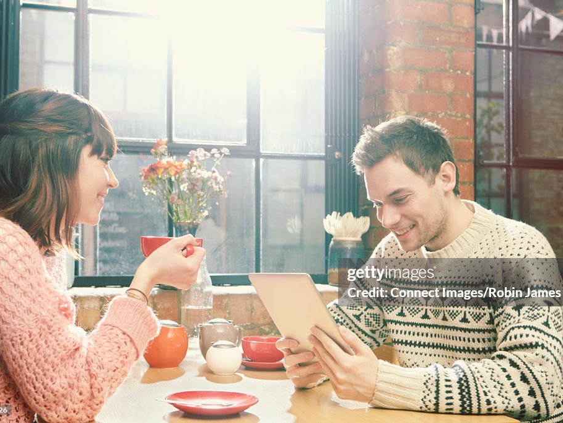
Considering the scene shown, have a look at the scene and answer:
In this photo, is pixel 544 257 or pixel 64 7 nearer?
pixel 544 257

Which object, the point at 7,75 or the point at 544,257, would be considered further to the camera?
the point at 7,75

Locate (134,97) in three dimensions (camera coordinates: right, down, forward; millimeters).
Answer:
(-643, -495, 2606)

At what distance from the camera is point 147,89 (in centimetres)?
262

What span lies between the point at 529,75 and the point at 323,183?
1134 mm

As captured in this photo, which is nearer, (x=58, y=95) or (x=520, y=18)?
(x=58, y=95)

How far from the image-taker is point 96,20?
2.58 metres

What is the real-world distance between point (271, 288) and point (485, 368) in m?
0.46

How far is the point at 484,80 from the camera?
281cm

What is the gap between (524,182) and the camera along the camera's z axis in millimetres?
2880

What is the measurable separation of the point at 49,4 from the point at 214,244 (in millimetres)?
1238

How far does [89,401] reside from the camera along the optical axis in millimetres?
1051

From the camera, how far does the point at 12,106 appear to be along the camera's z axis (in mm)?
1189

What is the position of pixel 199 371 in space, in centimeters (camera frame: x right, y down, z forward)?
(-21, 41, 152)

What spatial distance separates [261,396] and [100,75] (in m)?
1.77

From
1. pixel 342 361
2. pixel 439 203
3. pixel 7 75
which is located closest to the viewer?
pixel 342 361

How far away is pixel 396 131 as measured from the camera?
158 centimetres

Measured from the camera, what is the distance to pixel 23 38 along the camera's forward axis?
2.49 meters

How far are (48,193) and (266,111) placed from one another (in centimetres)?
169

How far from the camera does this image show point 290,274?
1.19 metres

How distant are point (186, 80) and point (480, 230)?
63.1 inches

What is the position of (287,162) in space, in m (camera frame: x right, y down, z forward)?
(0.03, -0.22, 2.77)

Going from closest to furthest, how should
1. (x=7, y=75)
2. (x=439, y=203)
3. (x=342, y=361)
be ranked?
(x=342, y=361) → (x=439, y=203) → (x=7, y=75)
